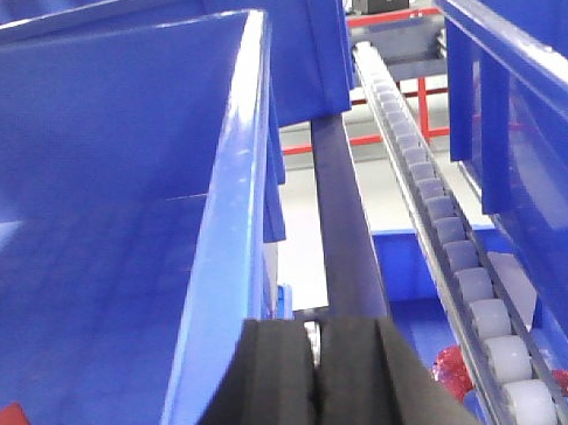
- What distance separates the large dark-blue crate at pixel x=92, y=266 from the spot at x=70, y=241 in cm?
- 6.1 cm.
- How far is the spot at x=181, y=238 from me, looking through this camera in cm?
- 51.3 cm.
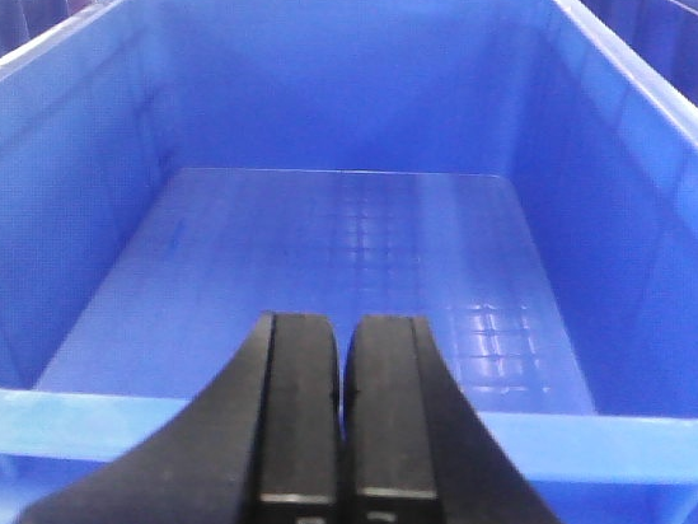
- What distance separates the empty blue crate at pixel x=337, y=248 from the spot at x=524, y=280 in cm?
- 13.0 cm.
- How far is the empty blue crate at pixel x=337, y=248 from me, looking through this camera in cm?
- 45.6 cm.
